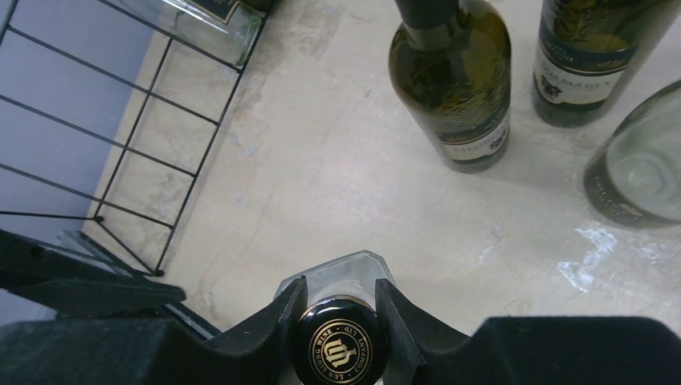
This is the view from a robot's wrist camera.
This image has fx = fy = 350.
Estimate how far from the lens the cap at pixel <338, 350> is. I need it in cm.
Approximately 9.9 cm

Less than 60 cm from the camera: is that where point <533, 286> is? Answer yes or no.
Yes

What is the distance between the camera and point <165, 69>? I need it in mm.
Approximately 615 mm

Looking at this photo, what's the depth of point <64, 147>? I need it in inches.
Approximately 24.4 in

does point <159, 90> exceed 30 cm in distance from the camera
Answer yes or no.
Yes

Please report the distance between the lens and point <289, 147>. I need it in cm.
Approximately 48.0 cm

